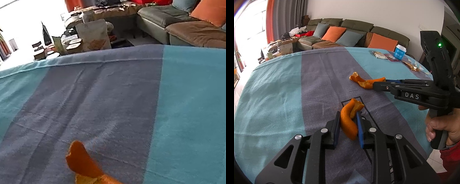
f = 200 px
the spot at pixel (57, 71) camera depth ... 29 centimeters.
range to the spot at pixel (116, 11) ... 217 centimeters.
lens-to-spot at pixel (185, 48) distance ... 27 centimeters.
the spot at pixel (126, 35) z-depth ... 230 centimeters.
